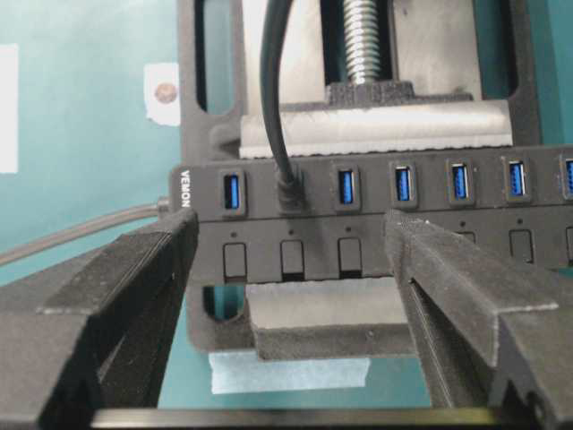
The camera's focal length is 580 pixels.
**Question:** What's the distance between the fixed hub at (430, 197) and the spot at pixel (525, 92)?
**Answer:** The real-world distance between the fixed hub at (430, 197) and the spot at pixel (525, 92) is approximately 8.8 centimeters.

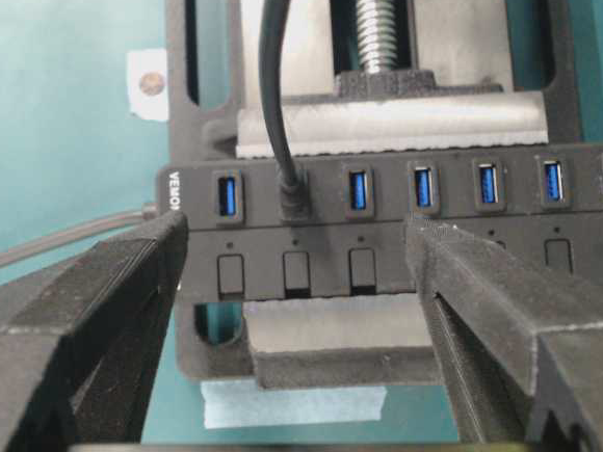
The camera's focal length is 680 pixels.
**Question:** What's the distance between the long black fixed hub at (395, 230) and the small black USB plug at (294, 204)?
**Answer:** The real-world distance between the long black fixed hub at (395, 230) and the small black USB plug at (294, 204) is approximately 3.4 centimeters.

